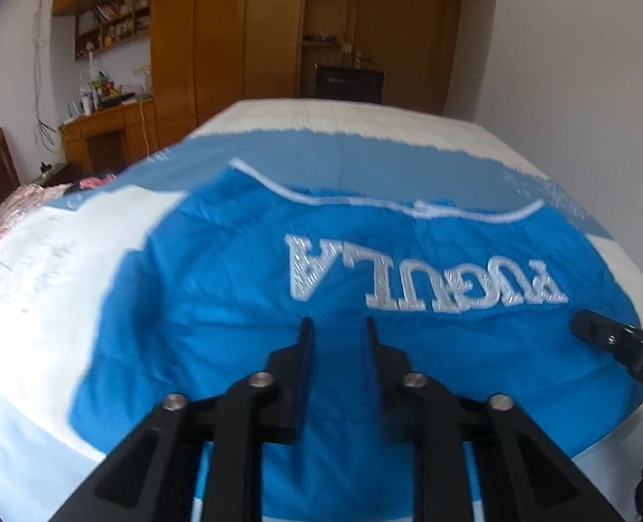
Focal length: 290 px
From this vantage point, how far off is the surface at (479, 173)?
~19 inches
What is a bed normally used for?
Sleeping and resting
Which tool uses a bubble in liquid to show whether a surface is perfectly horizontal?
A spirit level
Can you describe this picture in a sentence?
A bright blue garment with silvery-white lettering lies spread out on a bed with blue and white bedding, with black gripper fingers in the foreground and wooden furniture in the background.
